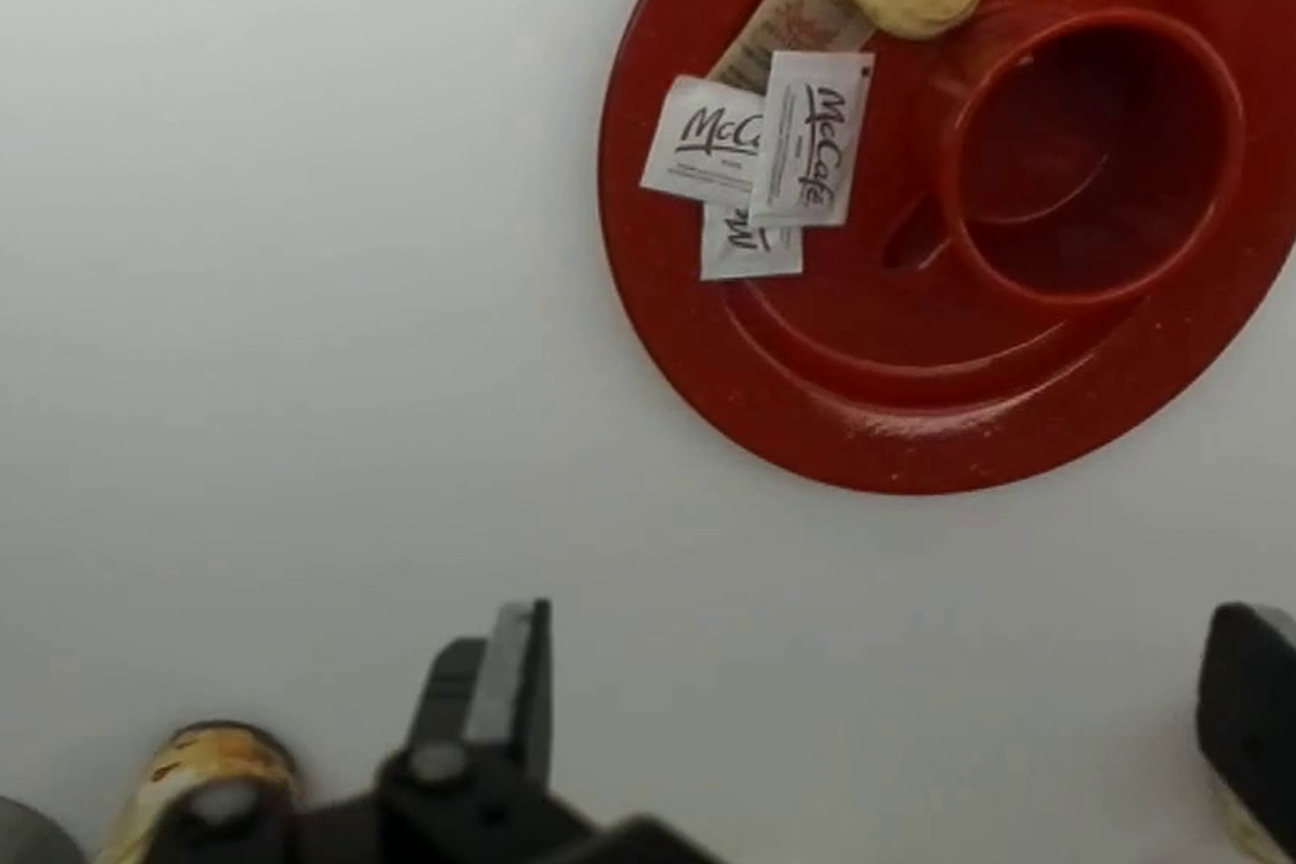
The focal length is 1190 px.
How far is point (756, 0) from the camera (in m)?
0.419
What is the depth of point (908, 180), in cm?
45.5
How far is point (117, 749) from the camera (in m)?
0.598
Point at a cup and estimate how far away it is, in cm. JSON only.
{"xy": [1080, 97], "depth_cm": 43.8}
